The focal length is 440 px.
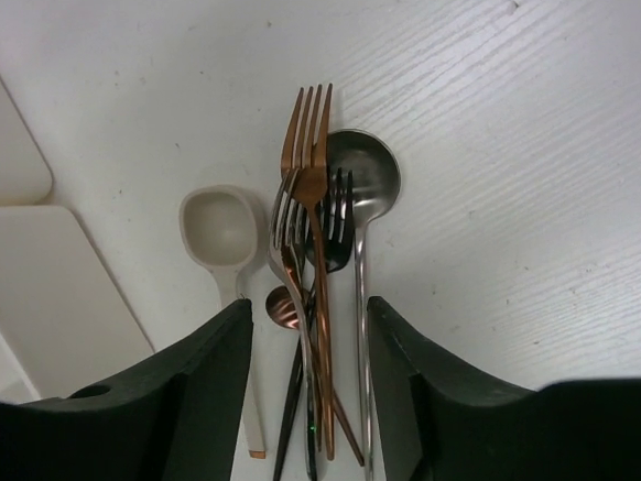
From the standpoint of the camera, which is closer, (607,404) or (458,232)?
(607,404)

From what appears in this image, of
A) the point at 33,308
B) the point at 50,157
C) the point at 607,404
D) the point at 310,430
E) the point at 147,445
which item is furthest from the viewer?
the point at 50,157

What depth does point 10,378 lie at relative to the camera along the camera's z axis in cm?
32.0

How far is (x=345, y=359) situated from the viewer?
0.254 meters

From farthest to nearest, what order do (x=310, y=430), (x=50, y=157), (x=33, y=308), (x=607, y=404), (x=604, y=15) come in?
(x=50, y=157) → (x=310, y=430) → (x=33, y=308) → (x=604, y=15) → (x=607, y=404)

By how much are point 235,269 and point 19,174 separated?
15.0 centimetres

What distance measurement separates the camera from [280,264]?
239 millimetres

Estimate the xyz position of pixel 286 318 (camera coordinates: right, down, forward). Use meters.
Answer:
(-0.019, 0.045, 0.252)

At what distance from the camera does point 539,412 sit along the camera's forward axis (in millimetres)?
35

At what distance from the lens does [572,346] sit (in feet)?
0.721

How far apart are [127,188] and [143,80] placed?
0.067 meters

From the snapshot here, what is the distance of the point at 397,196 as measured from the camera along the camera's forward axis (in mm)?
226

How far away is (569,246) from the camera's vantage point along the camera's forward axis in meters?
0.213

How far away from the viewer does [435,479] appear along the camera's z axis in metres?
0.062

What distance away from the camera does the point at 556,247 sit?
0.703 feet

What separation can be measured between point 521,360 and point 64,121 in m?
0.311

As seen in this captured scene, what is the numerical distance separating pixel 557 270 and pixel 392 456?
16.7 centimetres

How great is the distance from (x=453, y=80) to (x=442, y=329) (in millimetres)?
130

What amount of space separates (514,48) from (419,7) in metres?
0.051

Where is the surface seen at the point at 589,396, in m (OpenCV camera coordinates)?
(0.021, 0.012, 0.033)

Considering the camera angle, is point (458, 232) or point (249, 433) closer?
point (458, 232)

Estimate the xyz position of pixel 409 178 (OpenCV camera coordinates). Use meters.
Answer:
(0.046, -0.032, 0.229)
